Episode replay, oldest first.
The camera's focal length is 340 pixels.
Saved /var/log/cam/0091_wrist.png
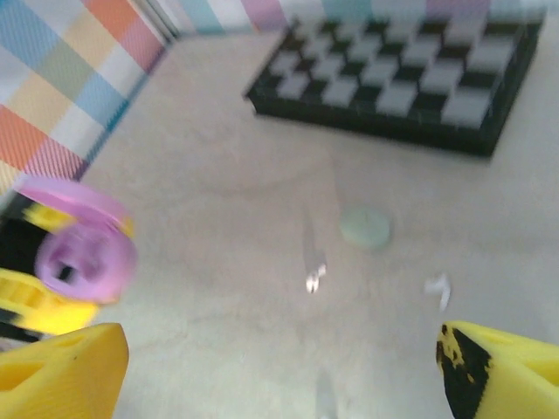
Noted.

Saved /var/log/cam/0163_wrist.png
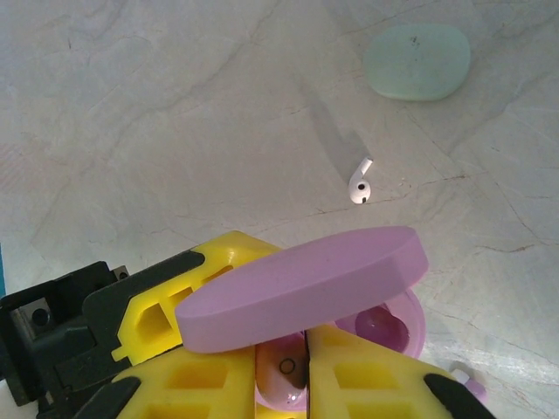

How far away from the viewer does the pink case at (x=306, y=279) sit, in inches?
2.6 inches
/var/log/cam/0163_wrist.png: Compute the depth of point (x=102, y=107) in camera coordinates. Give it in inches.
14.8 inches
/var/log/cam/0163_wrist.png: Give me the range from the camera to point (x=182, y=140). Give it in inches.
12.7 inches
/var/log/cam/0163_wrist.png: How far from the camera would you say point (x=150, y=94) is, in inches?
13.3 inches
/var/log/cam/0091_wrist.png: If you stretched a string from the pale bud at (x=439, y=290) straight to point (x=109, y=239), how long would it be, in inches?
12.1 inches
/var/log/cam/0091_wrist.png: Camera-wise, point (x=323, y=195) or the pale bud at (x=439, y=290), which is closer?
the pale bud at (x=439, y=290)
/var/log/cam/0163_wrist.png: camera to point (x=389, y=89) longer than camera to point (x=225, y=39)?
no
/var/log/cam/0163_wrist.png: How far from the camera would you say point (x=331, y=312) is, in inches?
2.6 inches
